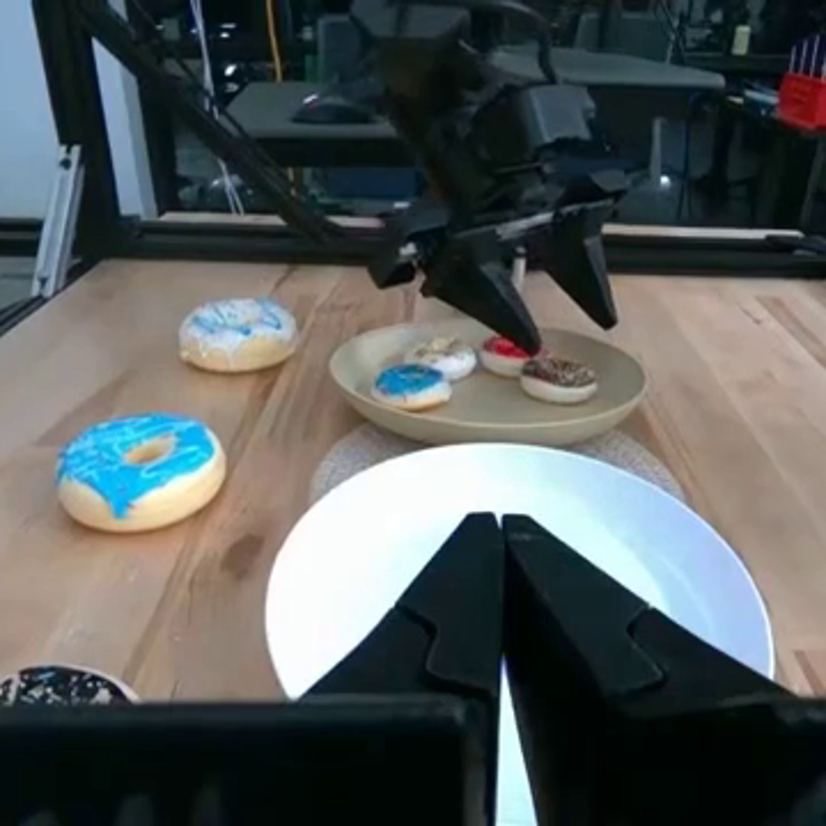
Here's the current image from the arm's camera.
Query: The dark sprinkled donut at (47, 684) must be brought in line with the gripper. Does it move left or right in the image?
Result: Right.
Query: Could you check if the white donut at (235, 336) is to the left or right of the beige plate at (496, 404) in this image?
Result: Left.
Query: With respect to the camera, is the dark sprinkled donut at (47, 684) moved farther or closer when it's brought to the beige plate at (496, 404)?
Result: Farther.
